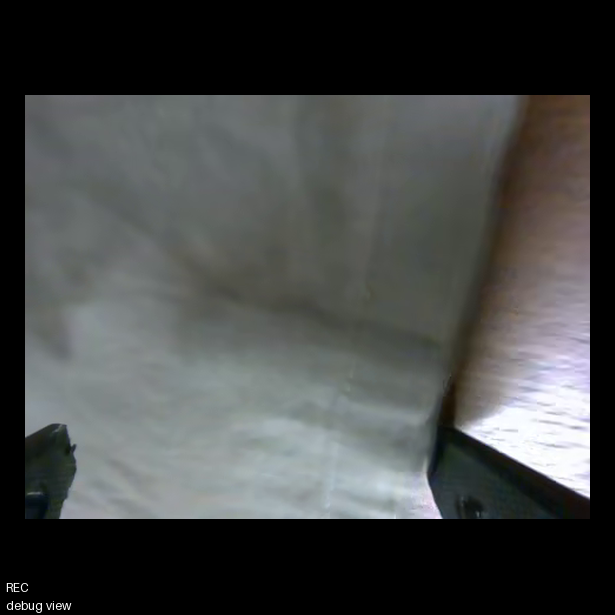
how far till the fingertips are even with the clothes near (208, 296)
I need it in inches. 0.9 inches
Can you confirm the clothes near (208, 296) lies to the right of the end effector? nope
